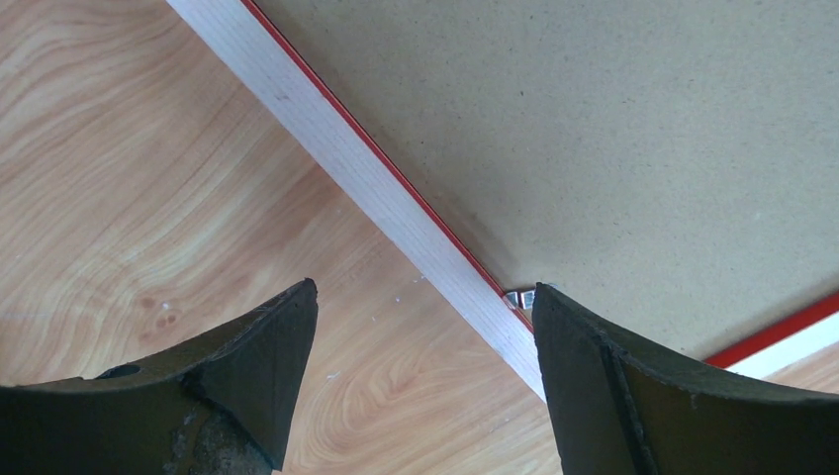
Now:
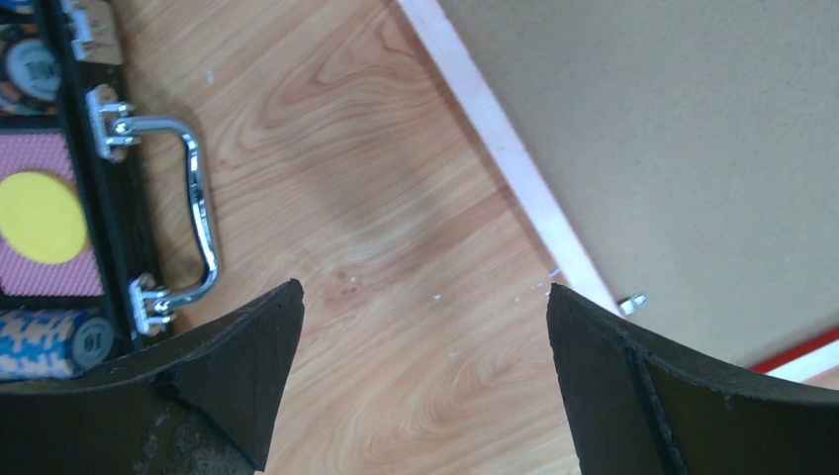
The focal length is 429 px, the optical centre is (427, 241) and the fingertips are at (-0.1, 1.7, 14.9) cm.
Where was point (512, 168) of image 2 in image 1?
[310, 129]
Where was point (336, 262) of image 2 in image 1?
[134, 288]
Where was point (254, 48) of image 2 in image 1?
out of view
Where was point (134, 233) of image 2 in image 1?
out of view
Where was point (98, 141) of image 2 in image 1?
out of view
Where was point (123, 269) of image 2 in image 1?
out of view
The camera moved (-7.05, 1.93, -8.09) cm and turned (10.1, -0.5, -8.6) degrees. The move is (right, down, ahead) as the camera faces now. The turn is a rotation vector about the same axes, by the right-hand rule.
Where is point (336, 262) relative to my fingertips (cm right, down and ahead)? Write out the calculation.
Same point in image 1: (134, 288)
Lens distortion: small
Corrected for the turn = (134, 288) rotated by (-10.1, 0.5, 8.6) degrees = (122, 320)
Disparity in x = 122 - 336 = -214 px
Pixels from centre = 122 - 427 = -305 px
Depth = (focal length * move right - pixels from centre * move ahead) / disparity = (429 * (-7.05) - (-305) * (-8.09)) / (-214) = (-3024.45 - 2467.45) / (-214) = -5491.9 / (-214) = 25.7 cm
Right of the camera = (x - centre x) * depth / focal length = (336 - 427) * 25.7 / 429 = -5.5 cm
Down from the camera = (y - centre y) * depth / focal length = (262 - 241) * 25.7 / 429 = 1.3 cm
Offset = (right, down, depth) - fingertips = (-5.5, 1.3, 25.7) - (-0.1, 1.7, 14.9) = (-5.4, -0.4, 10.8) cm
Between the fingers? no
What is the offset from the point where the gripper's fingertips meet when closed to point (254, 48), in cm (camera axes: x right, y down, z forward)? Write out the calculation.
Same point in image 1: out of view, so can't triangulate
Depth: about 22.2 cm
Right of the camera = (x - centre x) * depth / focal length = (254 - 427) * 22.2 / 429 = -9.0 cm
Down from the camera = (y - centre y) * depth / focal length = (48 - 241) * 22.2 / 429 = -10.0 cm
Offset = (right, down, depth) - fingertips = (-9.0, -10.0, 22.2) - (-0.1, 1.7, 14.9) = (-8.9, -11.7, 7.3) cm
Between the fingers? no
